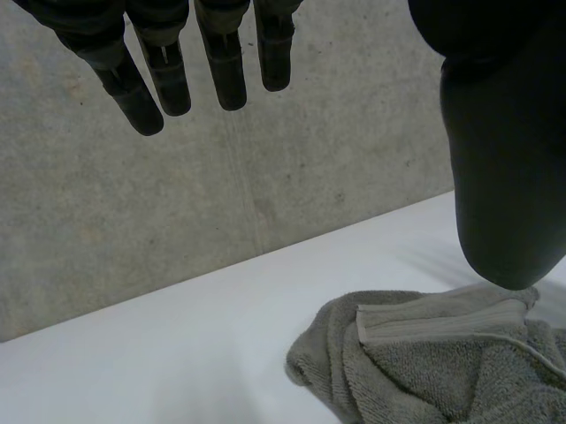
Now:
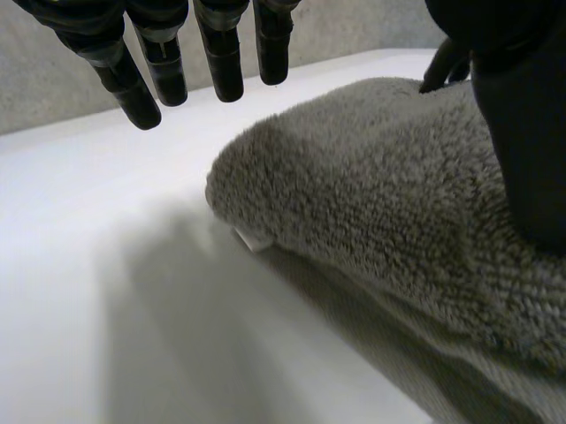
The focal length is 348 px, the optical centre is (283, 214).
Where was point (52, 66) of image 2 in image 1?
[216, 230]
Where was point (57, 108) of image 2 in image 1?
[215, 259]
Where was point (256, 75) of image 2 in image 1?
[369, 218]
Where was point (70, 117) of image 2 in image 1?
[223, 266]
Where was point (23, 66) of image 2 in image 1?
[197, 232]
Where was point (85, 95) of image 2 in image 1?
[235, 248]
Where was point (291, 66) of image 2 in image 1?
[399, 206]
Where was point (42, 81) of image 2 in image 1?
[208, 241]
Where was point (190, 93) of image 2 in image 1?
[315, 240]
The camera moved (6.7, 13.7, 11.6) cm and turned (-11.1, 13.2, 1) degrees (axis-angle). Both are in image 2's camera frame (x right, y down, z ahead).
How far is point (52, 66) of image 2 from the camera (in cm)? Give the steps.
Same point in image 1: (216, 230)
Lens distortion: small
Corrected for the turn = (216, 230) rotated by (11.1, -13.2, -1) degrees = (126, 163)
Shift in y = 163 - 66 = 97 px
Pixels from centre = 163 - 214 = -51 px
Depth = (focal length · move down - pixels from centre · move ahead) / shift = (348 · 13.7 - (-51) · 11.6) / 97 = (4767.6 - (-591.6)) / 97 = 5359.2 / 97 = 55.2 cm
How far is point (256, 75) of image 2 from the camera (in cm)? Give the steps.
Same point in image 1: (369, 218)
Lens distortion: small
Corrected for the turn = (369, 218) rotated by (11.1, -13.2, -1) degrees = (287, 150)
Shift in y = 150 - 75 = 75 px
Pixels from centre = 150 - 214 = -64 px
Depth = (focal length · move down - pixels from centre · move ahead) / shift = (348 · 13.7 - (-64) · 11.6) / 75 = (4767.6 - (-742.4)) / 75 = 5510 / 75 = 73.5 cm
